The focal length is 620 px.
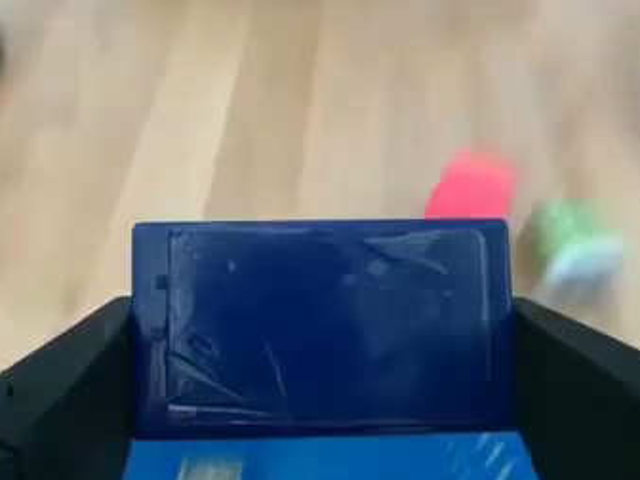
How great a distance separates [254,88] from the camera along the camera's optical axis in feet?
1.249

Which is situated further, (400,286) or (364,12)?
(364,12)

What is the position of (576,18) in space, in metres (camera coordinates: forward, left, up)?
(0.439, -0.177, 0.155)

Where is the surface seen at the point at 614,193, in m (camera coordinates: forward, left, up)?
(0.337, -0.153, 0.025)

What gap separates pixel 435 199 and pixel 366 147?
77mm

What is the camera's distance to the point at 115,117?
1.182ft

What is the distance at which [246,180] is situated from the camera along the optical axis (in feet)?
1.094

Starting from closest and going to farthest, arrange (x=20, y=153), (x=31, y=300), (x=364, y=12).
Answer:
(x=31, y=300) → (x=20, y=153) → (x=364, y=12)

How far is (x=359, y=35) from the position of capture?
1.373ft

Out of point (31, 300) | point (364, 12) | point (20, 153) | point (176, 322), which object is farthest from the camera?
point (364, 12)

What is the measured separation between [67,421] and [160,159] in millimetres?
284

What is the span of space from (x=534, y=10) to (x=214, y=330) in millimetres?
424

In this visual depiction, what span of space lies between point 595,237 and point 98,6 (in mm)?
364

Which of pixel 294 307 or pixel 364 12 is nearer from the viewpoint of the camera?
pixel 294 307

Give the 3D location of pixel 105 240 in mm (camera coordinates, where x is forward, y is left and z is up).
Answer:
(304, 109, 0)

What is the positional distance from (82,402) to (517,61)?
1.280ft

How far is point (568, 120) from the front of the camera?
0.372 metres

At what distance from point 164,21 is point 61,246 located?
200mm

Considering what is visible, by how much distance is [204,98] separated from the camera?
37.4cm

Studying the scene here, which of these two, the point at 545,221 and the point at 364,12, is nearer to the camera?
the point at 545,221

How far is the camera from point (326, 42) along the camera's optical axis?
413 mm

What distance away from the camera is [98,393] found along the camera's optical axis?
0.080 m

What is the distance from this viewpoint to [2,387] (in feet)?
0.227
